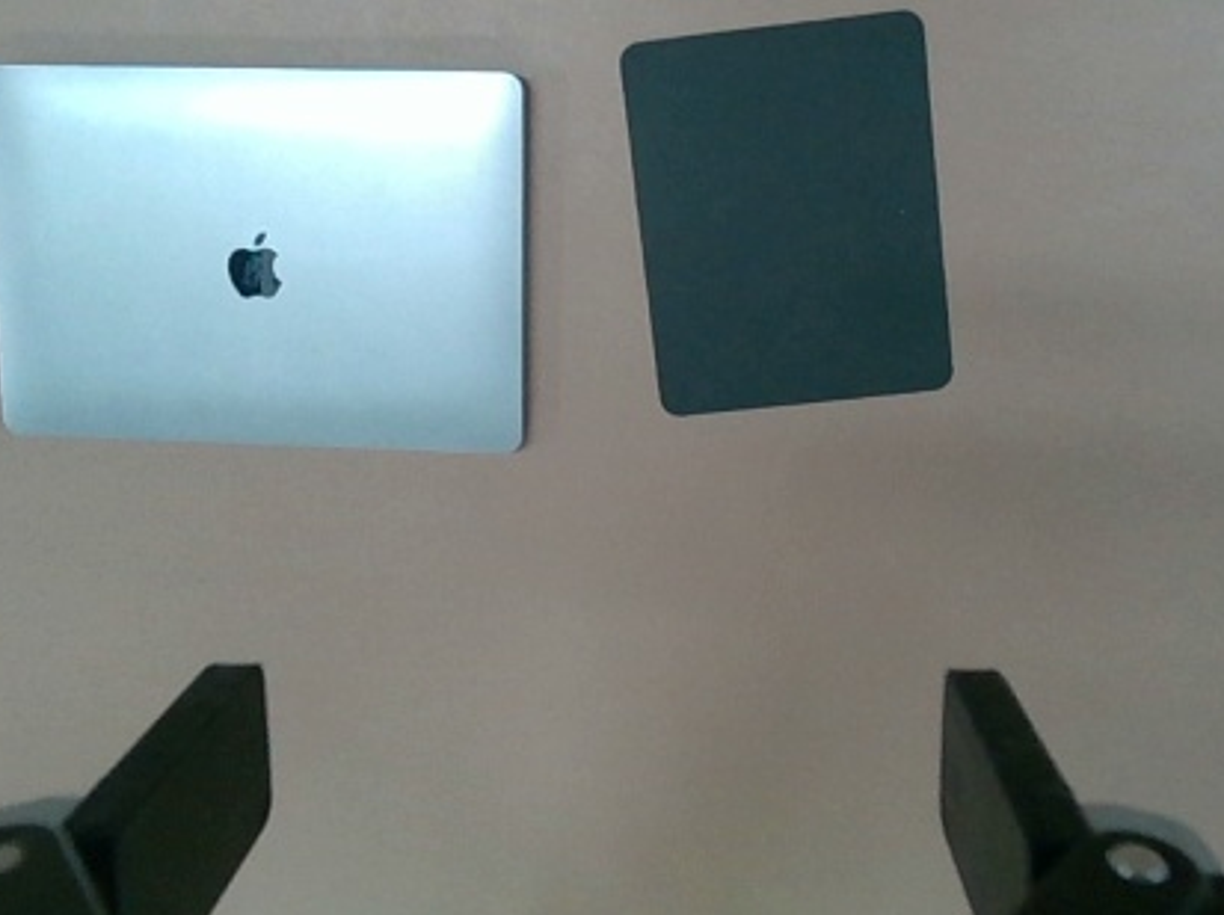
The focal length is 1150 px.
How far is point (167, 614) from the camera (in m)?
0.678
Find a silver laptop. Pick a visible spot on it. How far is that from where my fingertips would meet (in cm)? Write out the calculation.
Where the fingertips would meet: at (604, 728), depth ≈ 16.4 cm
Silver laptop: at (241, 253), depth ≈ 64.0 cm
Ahead = object depth − fingertip depth = 64.0 − 16.4 = 47.6 cm
Right of the fingertips ≈ -23.2 cm
Down from the fingertips ≈ -8.5 cm
Straight-line distance = √(ahead² + right² + down²) = √(47.6² + (-23.2)² + (-8.5)²) = 53.6 cm
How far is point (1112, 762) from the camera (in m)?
0.667
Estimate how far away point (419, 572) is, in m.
0.668
